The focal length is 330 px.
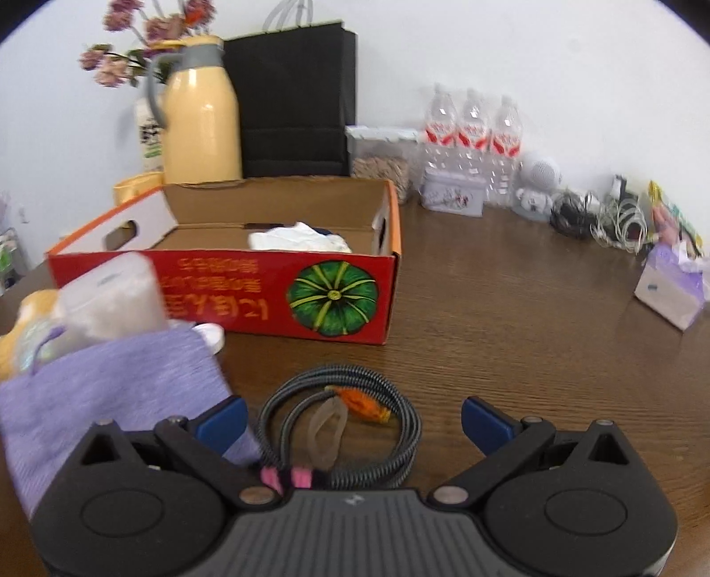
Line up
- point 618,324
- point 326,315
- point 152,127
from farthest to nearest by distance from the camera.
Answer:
1. point 152,127
2. point 618,324
3. point 326,315

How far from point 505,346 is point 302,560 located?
0.237m

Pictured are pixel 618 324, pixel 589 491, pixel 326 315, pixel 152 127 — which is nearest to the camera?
pixel 589 491

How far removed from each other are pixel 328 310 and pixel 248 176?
18.73 inches

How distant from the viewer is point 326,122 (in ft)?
1.583

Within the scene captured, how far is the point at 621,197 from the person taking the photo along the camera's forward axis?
471 mm

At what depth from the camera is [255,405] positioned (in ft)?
0.616

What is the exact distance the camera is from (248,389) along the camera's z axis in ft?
0.651

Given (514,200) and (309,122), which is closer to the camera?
(309,122)

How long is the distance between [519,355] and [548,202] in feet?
1.530

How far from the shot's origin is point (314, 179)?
377 millimetres

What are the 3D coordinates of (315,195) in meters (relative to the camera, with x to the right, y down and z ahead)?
(-0.050, -0.155, 0.390)

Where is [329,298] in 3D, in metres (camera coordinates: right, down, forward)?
(-0.017, -0.014, 0.212)

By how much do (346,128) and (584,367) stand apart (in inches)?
19.24

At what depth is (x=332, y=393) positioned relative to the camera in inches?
7.56

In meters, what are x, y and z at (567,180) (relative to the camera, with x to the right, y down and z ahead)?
(0.437, -0.287, 0.533)

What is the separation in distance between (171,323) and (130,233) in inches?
7.76

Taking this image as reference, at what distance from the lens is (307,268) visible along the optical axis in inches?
7.85

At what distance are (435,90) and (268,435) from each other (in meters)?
0.608

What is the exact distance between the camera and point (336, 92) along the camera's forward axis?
1.460 ft

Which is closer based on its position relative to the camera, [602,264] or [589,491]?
[589,491]

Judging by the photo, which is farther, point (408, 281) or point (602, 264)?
point (602, 264)

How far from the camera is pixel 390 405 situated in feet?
0.605
